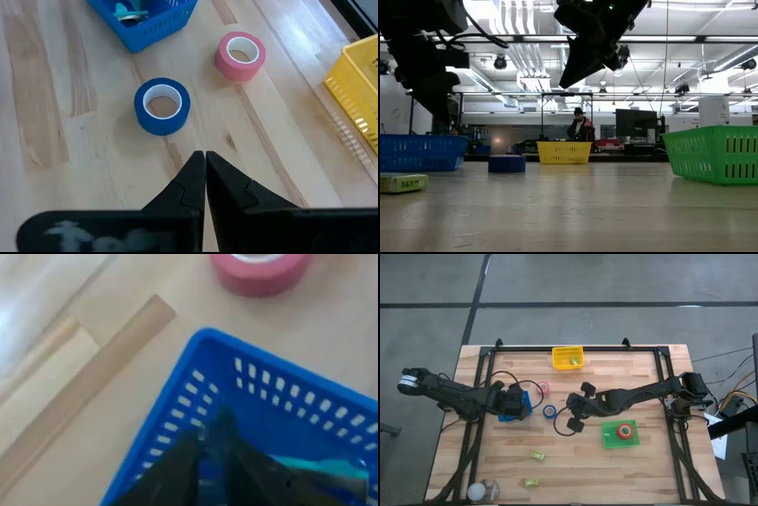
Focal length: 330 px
fingertip-to-blue basket at (310, 422) distance (centimeters) = 11.3
